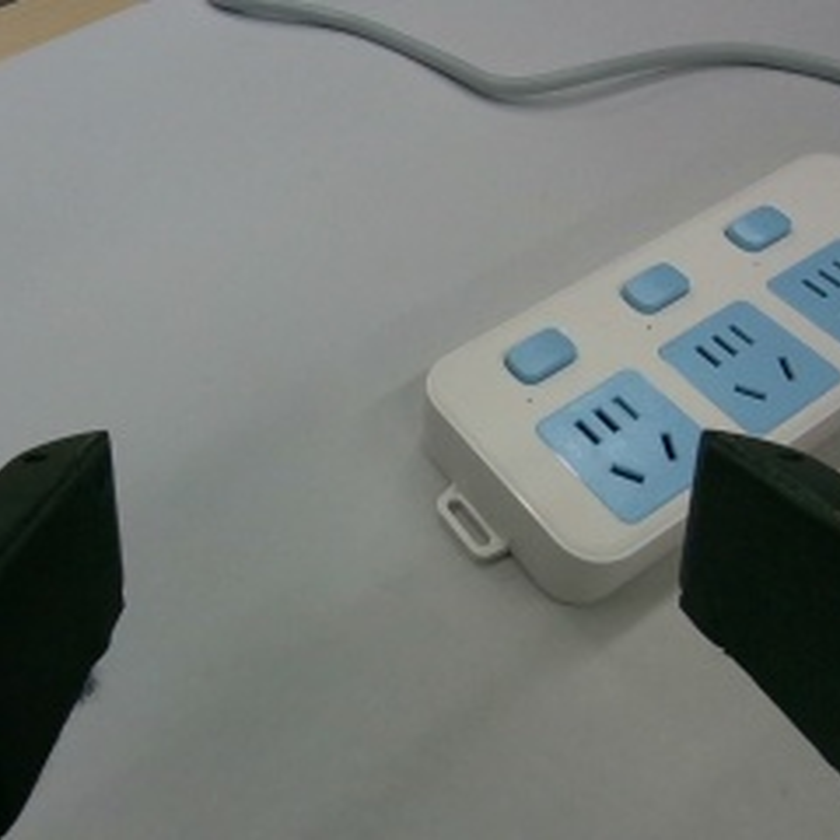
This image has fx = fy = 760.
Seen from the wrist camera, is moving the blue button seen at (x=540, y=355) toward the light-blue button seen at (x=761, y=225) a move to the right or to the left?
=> right
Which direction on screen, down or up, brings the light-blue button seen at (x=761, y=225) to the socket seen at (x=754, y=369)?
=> down
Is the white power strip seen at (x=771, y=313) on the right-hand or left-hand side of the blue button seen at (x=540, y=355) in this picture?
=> right
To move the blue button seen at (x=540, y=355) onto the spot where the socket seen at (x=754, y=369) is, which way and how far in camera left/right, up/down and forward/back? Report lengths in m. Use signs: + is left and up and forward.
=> -0.055, -0.004, -0.006
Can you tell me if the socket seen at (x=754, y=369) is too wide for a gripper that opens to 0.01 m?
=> yes
